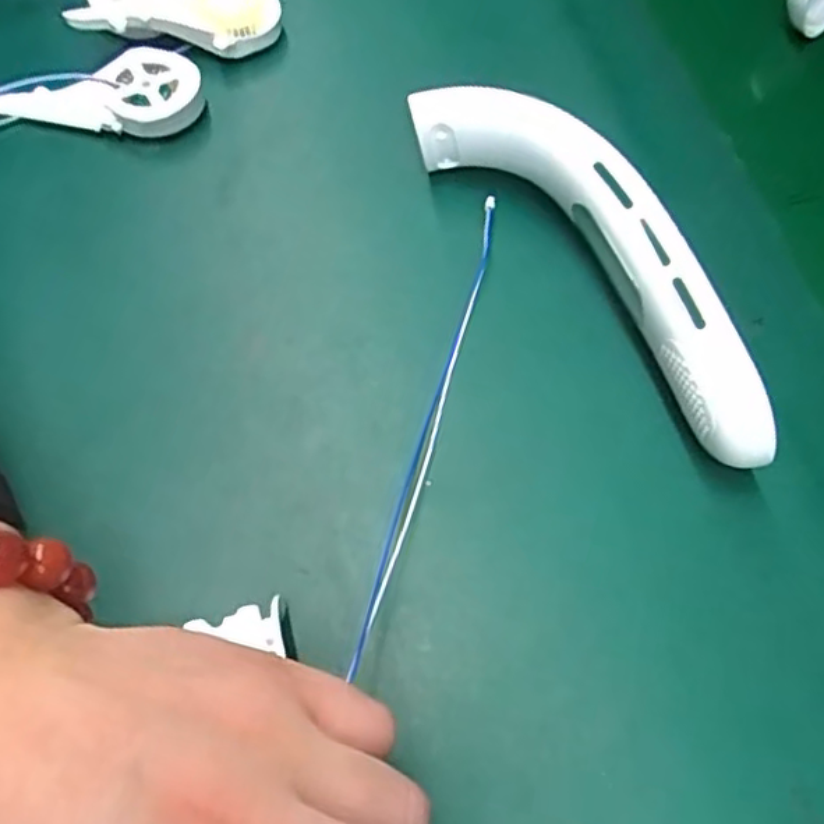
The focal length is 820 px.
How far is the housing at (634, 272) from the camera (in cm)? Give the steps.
Edge pixels: (410, 93), (774, 458)
Actual span ≈ 20.4 cm
Span in pixels = √((774 − 410)² + (458 − 93)²) = 515 px
Depth = focal length × actual span / span in pixels = 820 × 20.4 / 515 = 32.5 cm
